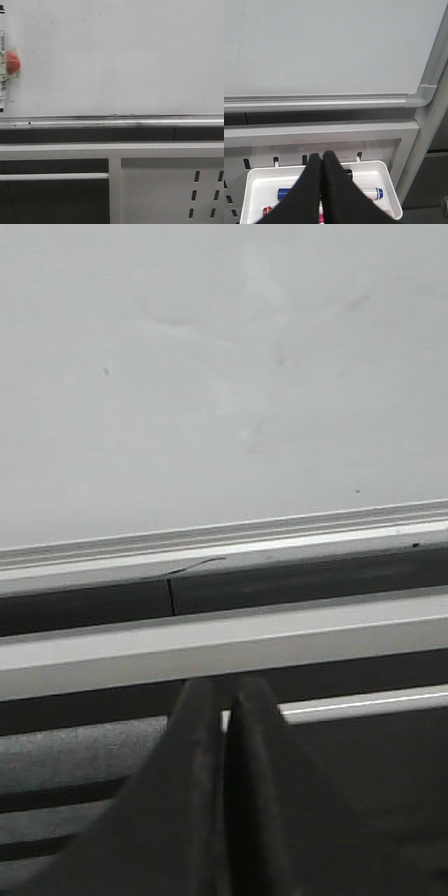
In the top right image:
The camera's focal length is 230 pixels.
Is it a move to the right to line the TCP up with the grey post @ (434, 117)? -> yes
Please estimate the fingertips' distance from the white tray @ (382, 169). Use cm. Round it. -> 29
